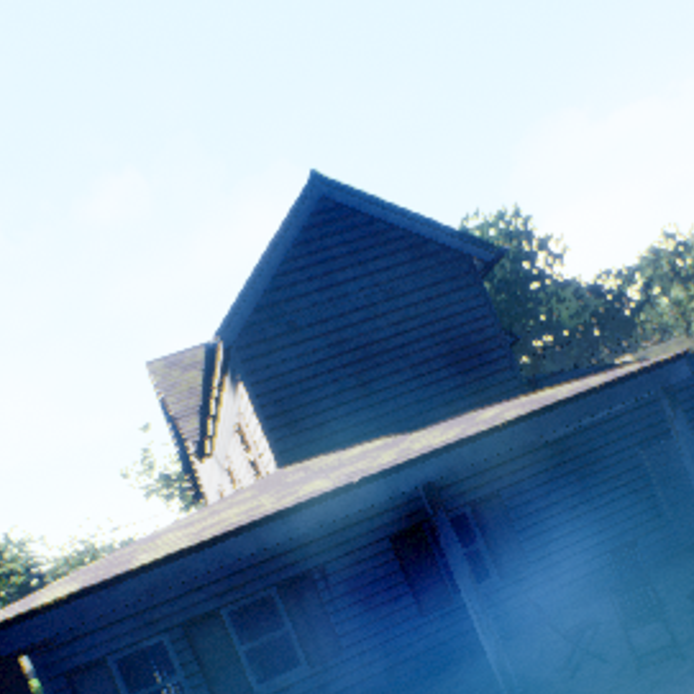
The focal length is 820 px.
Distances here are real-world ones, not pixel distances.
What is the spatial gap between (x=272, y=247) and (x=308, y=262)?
3.10 feet

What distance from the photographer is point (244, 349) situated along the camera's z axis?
610 inches

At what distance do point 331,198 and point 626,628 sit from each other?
980cm

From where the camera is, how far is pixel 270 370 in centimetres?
1547

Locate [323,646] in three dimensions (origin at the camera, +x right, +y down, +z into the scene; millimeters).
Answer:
(-427, 5339, 14054)

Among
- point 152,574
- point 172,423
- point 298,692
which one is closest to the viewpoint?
point 152,574

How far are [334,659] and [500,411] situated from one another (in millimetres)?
5729

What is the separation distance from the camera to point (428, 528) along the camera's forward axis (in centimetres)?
1538

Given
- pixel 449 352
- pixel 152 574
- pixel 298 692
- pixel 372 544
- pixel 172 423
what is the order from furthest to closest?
pixel 172 423
pixel 449 352
pixel 372 544
pixel 298 692
pixel 152 574

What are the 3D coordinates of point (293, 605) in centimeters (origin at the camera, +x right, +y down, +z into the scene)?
(-97, 460, 1419)

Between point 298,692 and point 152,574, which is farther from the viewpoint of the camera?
point 298,692

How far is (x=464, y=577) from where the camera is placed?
10174 millimetres

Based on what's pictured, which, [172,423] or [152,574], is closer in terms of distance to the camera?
[152,574]

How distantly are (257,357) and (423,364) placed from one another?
316 centimetres

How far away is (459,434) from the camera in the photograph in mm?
10808

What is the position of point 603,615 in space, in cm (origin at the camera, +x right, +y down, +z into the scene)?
(429, 443, 1282)

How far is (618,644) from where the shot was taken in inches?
420

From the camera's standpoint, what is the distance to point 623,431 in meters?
16.5

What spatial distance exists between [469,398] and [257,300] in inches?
173

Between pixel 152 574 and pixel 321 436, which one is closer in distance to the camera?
pixel 152 574

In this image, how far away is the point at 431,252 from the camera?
661 inches

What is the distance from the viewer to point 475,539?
15.6 metres

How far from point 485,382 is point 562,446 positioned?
2019mm
